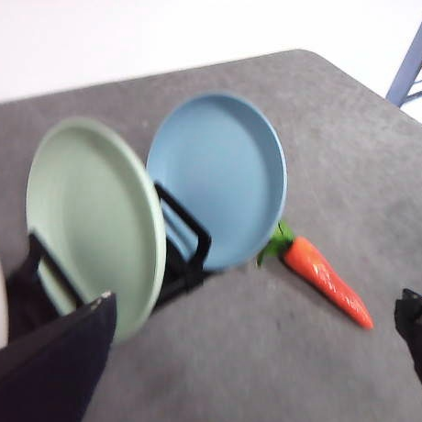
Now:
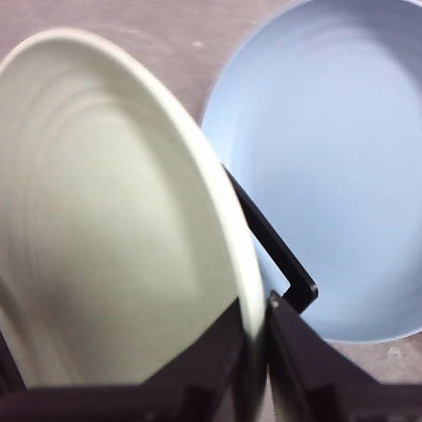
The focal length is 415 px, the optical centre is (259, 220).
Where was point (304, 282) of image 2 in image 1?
[205, 235]
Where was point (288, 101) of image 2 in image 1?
[193, 147]
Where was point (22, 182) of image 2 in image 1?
[58, 190]
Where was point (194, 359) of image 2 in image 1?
on the gripper
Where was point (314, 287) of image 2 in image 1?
[209, 236]
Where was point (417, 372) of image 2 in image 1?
[286, 294]
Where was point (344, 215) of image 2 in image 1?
[226, 201]
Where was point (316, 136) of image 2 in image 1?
[209, 163]
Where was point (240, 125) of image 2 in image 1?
[169, 162]
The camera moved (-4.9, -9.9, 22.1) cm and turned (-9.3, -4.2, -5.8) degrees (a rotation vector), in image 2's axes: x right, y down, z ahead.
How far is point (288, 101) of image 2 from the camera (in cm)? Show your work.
Match in image 1: (193, 147)
Lens distortion: small
With the camera's turn undone = (193, 147) rotated by (9.3, 4.2, 5.8) degrees = (233, 71)
Disparity in x = 233 - 288 = -55 px
Pixels from centre = 233 - 259 = -26 px
Depth = (focal length * move right - pixels from centre * move ahead) / disparity = (415 * (-4.9) - (-26) * 22.1) / (-55) = (-2033.5 - (-574.6)) / (-55) = -1458.9 / (-55) = 26.5 cm
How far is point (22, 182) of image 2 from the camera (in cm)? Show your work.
Match in image 1: (58, 190)
Lens distortion: small
With the camera's turn undone = (58, 190) rotated by (9.3, 4.2, 5.8) degrees = (97, 104)
Disparity in y = 104 - 182 = -78 px
Pixels from centre = 104 - 220 = -116 px
Depth = (focal length * move down - pixels from centre * move ahead) / disparity = (415 * (-9.9) - (-116) * 22.1) / (-78) = (-4108.5 - (-2563.6)) / (-78) = -1544.9 / (-78) = 19.8 cm
